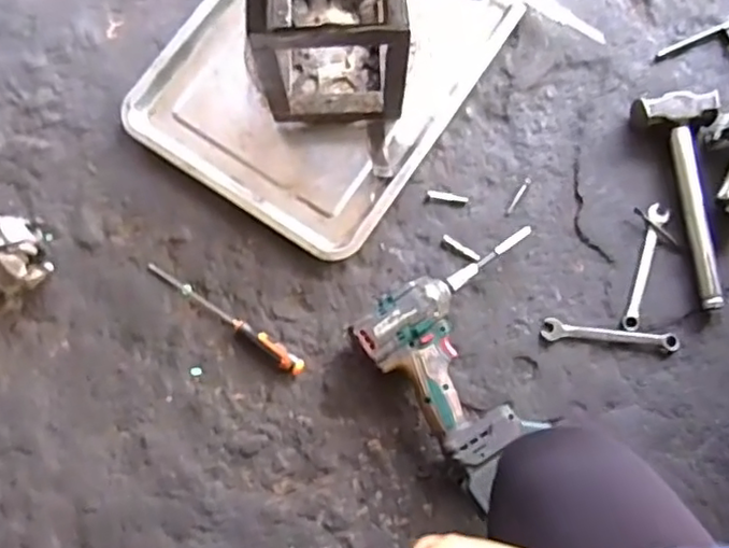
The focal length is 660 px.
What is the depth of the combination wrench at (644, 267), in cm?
79.5
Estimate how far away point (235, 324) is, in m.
0.769
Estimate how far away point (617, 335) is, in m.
0.777
